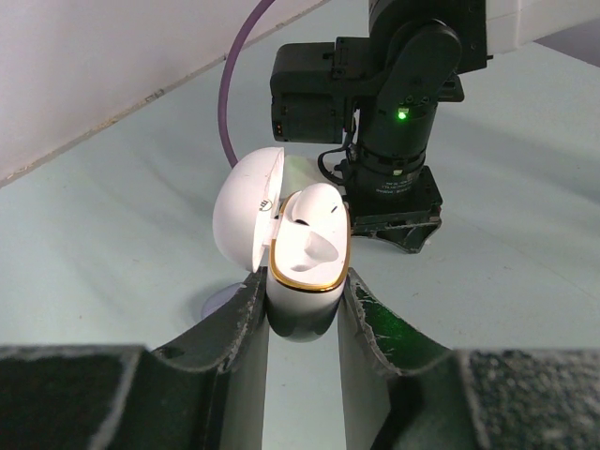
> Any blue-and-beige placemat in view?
no
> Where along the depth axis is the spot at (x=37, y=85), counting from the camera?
about 49.7 cm
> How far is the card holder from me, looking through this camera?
not in frame
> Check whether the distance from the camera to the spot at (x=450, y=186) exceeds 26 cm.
yes
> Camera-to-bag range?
no bag visible
